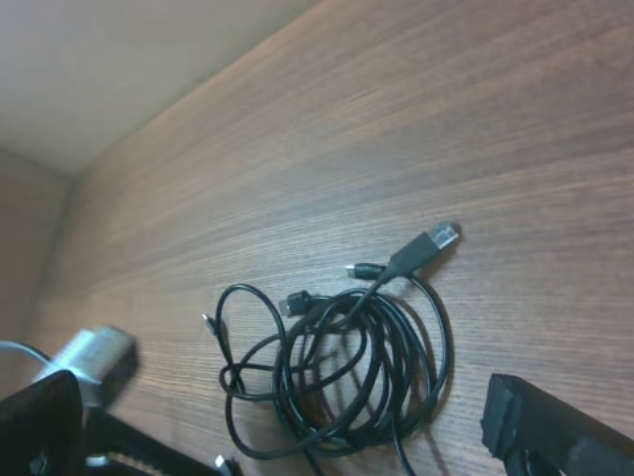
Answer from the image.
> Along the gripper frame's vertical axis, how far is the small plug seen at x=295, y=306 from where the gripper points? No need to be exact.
0.10 m down.
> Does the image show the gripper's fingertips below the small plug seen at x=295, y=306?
Yes.
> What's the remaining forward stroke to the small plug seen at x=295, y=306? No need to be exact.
0.19 m.
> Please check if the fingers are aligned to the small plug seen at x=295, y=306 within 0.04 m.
No.
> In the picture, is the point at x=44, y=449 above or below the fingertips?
Below.
